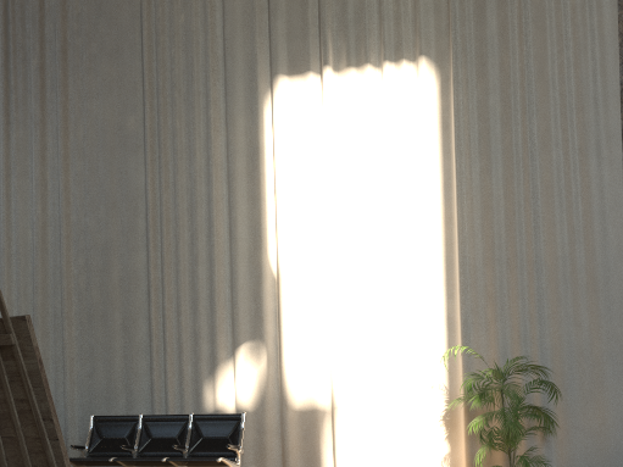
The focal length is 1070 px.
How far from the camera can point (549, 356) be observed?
35.1ft

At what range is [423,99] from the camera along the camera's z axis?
447 inches

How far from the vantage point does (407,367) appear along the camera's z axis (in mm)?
11110

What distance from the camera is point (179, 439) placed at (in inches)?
433

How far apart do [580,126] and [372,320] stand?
9.24 ft

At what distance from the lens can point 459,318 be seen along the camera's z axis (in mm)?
10941

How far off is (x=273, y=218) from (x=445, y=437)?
3025 mm

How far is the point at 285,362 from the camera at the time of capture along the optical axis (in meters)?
11.5

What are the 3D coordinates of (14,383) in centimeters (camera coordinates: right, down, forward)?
(-135, 68, 478)

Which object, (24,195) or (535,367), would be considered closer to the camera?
(535,367)

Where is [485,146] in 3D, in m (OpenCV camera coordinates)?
(1.76, -0.85, 11.11)

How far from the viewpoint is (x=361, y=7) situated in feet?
38.4

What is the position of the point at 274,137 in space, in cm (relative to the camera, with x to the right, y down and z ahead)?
(-40, -102, 1184)

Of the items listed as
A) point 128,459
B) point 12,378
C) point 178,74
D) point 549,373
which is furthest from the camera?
point 178,74

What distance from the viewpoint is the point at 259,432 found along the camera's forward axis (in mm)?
11573

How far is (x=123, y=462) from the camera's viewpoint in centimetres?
1079

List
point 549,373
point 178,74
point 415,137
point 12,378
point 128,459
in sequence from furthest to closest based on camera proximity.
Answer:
point 178,74
point 415,137
point 128,459
point 549,373
point 12,378

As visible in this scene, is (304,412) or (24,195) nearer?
(304,412)

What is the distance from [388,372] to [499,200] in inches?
82.3

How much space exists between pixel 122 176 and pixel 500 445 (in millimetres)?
5405

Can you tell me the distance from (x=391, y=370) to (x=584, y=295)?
81.9 inches

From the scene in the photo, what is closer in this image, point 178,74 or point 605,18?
point 605,18

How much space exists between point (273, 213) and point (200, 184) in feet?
3.03
